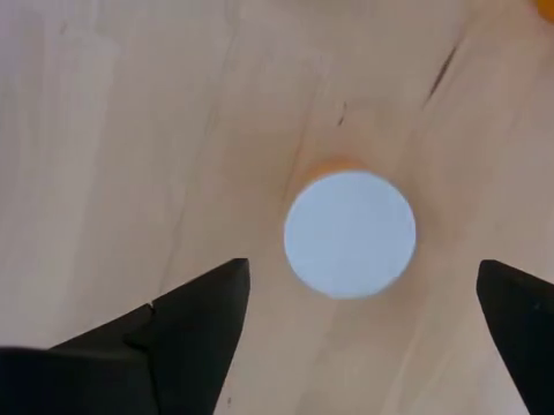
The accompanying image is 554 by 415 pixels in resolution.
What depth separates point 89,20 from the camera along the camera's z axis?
181 millimetres

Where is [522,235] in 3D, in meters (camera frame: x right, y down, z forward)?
(0.137, 0.016, 0.194)

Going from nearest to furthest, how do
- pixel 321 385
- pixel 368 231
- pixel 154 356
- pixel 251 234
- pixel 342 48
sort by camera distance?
1. pixel 154 356
2. pixel 368 231
3. pixel 342 48
4. pixel 251 234
5. pixel 321 385

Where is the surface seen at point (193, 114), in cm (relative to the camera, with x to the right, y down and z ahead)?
(-4.0, -4.6, 18.9)

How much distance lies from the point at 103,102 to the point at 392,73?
14.2 centimetres

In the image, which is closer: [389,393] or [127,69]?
[127,69]

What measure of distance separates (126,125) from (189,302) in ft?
0.460

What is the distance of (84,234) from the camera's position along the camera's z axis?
0.207m

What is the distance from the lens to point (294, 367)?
0.723ft

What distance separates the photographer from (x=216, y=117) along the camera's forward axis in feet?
0.619

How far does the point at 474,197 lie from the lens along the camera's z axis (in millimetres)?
190

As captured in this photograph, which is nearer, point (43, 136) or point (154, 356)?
point (154, 356)

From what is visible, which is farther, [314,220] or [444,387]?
[444,387]

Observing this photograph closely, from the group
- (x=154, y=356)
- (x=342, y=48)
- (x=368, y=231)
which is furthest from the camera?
(x=342, y=48)

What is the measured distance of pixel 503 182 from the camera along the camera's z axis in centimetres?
18.8

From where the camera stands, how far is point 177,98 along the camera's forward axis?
18.8 cm

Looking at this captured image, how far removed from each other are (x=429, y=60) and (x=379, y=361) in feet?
0.558

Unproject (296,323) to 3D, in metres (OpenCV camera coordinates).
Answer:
(0.011, 0.067, 0.214)

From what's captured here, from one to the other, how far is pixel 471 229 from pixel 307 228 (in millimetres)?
111

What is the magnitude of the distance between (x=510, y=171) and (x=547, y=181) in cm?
2.2

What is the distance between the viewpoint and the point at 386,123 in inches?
7.26

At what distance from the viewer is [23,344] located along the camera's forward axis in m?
0.226
